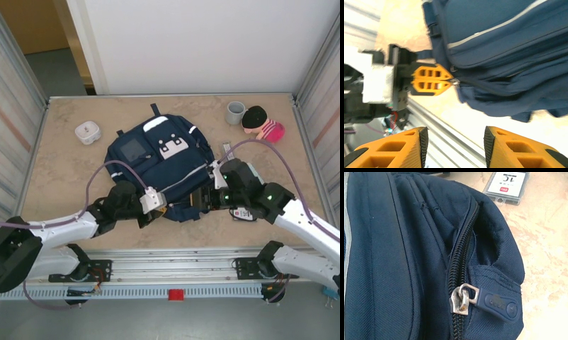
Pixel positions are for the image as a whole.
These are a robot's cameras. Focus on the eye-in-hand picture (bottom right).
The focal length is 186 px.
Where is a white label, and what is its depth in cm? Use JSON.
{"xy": [507, 183], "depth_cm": 28.9}
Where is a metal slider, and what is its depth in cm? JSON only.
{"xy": [461, 299], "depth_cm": 8.8}
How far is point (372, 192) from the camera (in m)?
0.145
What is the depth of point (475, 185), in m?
0.302
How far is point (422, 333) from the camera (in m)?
0.108
